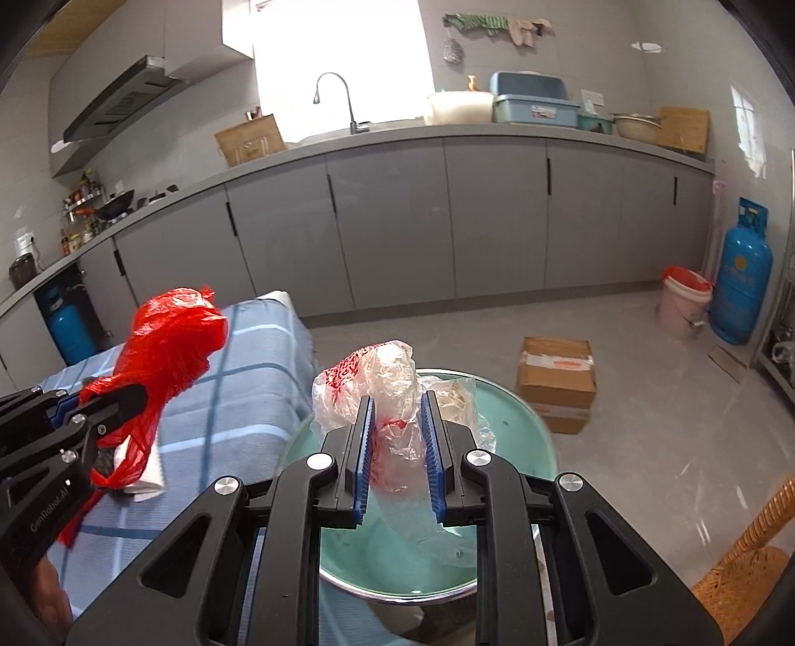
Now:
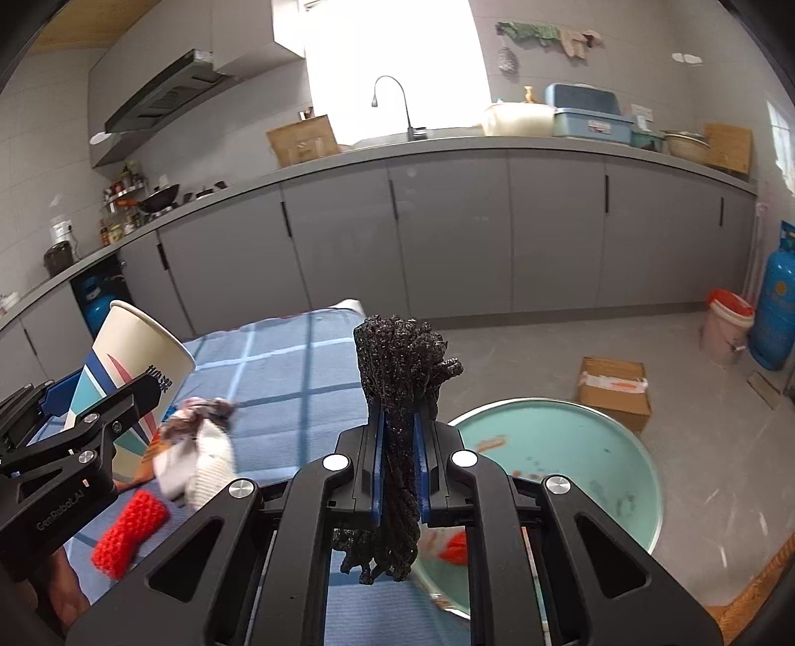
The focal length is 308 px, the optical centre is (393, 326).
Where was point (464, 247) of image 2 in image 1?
[403, 236]
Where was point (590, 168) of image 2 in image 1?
[531, 152]
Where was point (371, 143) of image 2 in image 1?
[316, 139]
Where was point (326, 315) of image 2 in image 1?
[250, 306]
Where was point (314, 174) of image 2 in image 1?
[258, 173]
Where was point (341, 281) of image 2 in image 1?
[286, 276]
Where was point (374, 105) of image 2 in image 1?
[316, 101]
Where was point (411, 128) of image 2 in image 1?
[354, 122]
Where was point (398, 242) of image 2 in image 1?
[338, 235]
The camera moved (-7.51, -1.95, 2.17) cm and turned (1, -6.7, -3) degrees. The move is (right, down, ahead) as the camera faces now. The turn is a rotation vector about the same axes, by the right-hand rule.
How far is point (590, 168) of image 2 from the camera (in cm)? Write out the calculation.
Match in image 1: (531, 152)
Lens distortion: too large to triangulate
Estimated depth ≈ 84.3 cm
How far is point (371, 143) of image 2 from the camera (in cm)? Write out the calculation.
Match in image 1: (316, 139)
Lens distortion: too large to triangulate
Estimated depth ≈ 139.6 cm
